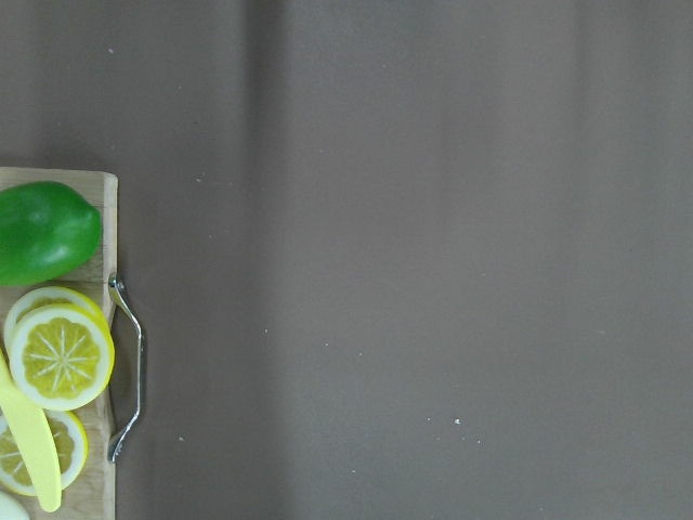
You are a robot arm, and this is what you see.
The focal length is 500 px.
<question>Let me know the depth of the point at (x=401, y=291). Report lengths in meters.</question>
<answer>0.315 meters</answer>
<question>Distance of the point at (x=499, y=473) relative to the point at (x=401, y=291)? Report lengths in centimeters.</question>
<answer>13.7 centimeters</answer>
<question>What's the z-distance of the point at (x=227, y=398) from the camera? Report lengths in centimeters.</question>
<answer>31.8 centimeters</answer>
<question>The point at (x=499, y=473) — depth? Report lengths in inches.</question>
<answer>12.9 inches</answer>
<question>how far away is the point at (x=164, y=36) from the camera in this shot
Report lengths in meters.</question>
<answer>0.299 meters</answer>
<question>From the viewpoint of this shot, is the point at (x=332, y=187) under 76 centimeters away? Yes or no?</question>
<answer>yes</answer>
